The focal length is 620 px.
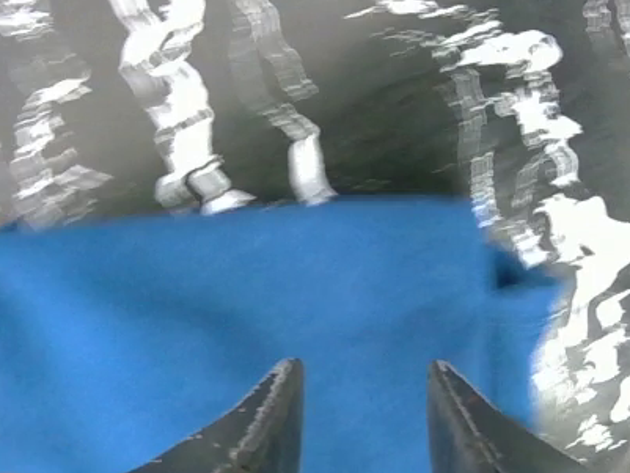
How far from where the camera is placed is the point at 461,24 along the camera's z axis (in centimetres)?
24.2

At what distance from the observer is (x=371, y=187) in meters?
0.250

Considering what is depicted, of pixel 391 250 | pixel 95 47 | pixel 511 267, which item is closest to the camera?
pixel 391 250

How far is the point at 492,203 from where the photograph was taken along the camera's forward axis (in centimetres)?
24.1

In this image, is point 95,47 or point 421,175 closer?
point 421,175

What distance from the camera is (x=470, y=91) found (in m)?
0.242

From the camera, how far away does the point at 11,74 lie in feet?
0.898

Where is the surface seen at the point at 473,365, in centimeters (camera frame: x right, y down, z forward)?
(5.7, 4.6, 21.3)

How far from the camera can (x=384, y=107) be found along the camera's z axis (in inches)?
9.75

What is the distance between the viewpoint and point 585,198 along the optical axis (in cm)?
23.5

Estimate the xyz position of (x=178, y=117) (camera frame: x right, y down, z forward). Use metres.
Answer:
(-0.055, -0.048, 0.262)

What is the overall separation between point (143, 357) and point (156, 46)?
12.6 centimetres

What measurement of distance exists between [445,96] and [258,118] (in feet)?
0.246

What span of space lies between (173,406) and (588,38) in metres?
0.208

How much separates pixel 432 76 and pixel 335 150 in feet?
0.156

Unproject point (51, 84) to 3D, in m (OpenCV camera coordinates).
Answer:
(-0.109, -0.062, 0.271)

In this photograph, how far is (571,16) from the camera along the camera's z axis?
0.769 ft

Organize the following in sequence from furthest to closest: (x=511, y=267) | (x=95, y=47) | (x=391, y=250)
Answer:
1. (x=95, y=47)
2. (x=511, y=267)
3. (x=391, y=250)

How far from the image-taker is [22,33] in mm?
272

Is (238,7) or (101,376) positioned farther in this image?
(238,7)

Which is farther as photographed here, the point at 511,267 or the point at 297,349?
the point at 511,267

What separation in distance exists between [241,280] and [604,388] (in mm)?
151

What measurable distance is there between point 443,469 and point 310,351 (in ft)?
0.364
